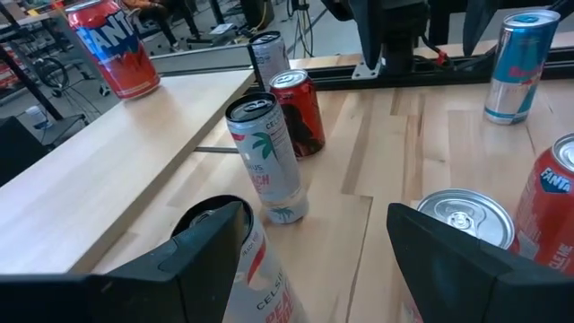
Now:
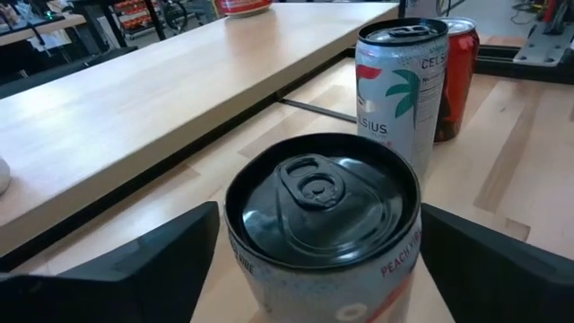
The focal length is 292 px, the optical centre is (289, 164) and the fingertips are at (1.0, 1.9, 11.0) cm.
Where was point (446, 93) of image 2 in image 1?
[303, 122]
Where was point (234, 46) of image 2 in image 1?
[142, 130]
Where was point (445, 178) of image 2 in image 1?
[321, 178]
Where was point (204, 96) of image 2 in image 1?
[134, 185]
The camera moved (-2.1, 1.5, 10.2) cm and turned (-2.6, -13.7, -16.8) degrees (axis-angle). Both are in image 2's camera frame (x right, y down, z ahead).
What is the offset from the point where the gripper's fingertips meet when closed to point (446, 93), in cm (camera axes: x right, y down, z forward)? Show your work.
Match in image 1: (303, 122)
Lens distortion: small
Corrected for the turn = (303, 122) rotated by (2.6, 13.7, 16.8) degrees = (389, 123)
Disparity in x = 389 - 446 = -57 px
Pixels from centre = 389 - 289 = 100 px
Depth = (focal length · move right - pixels from centre · move ahead) / disparity = (292 · (-2.1) - 100 · 10.2) / (-57) = (-613.2 - 1020) / (-57) = -1633.2 / (-57) = 28.7 cm
Right of the camera = (x - centre x) · depth / focal length = (446 - 289) · 28.7 / 292 = 15.4 cm
Down from the camera = (y - centre y) · depth / focal length = (93 - 164) · 28.7 / 292 = -7.0 cm
Offset = (right, down, depth) - fingertips = (15.4, -7.0, 28.7) - (1.0, 1.9, 11.0) = (14.4, -8.9, 17.7) cm
Between the fingers? no
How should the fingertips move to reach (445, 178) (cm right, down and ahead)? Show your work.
Match in image 1: (321, 178)
Lens distortion: small
Corrected for the turn = (321, 178) rotated by (2.6, 13.7, 16.8) degrees = (390, 185)
Disparity in x = 390 - 445 = -55 px
Pixels from centre = 390 - 289 = 101 px
Depth = (focal length · move right - pixels from centre · move ahead) / disparity = (292 · (-2.1) - 101 · 10.2) / (-55) = (-613.2 - 1030.2) / (-55) = -1643.4 / (-55) = 29.9 cm
Right of the camera ≈ 16.2 cm
Down from the camera ≈ 1.4 cm
Offset = (right, down, depth) - fingertips = (16.2, 1.4, 29.9) - (1.0, 1.9, 11.0) = (15.2, -0.5, 18.9) cm
Between the fingers? no
